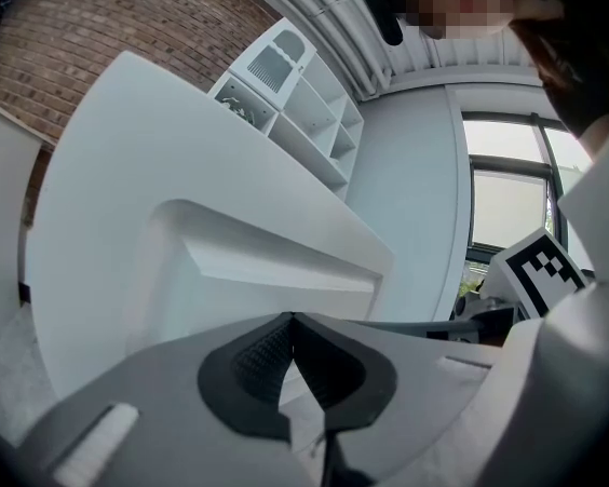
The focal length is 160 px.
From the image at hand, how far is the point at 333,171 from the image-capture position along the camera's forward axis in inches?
41.32

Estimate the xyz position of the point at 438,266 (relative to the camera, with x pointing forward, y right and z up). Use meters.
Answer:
(0.934, 0.903, -0.162)

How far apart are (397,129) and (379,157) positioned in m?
0.39

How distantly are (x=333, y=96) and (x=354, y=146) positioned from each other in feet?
1.44

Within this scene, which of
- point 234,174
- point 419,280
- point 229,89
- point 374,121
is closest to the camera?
point 234,174

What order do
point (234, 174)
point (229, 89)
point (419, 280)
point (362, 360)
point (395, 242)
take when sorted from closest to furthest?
point (362, 360) < point (234, 174) < point (229, 89) < point (419, 280) < point (395, 242)

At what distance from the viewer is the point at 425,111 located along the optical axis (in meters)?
1.14

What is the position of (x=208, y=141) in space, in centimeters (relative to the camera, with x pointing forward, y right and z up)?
(6.6, -4.8, 5.1)

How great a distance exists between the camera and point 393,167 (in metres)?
1.28

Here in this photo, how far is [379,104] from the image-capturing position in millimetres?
1499

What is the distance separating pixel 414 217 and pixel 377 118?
1.27m

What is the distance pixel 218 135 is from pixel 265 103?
762mm

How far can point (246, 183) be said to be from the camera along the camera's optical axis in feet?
0.28

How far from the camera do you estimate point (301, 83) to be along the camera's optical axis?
69.5cm

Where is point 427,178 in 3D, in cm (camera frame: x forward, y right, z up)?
(108.7, 98.9, 50.2)

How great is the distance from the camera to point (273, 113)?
2.020 feet

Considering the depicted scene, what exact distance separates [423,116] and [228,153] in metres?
2.03

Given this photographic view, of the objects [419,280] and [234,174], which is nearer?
[234,174]

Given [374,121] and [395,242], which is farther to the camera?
[374,121]

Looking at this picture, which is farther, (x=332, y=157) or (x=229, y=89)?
(x=332, y=157)

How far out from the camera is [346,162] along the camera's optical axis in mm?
1171

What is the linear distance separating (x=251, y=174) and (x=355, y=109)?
1.51m

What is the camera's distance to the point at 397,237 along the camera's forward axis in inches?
45.43
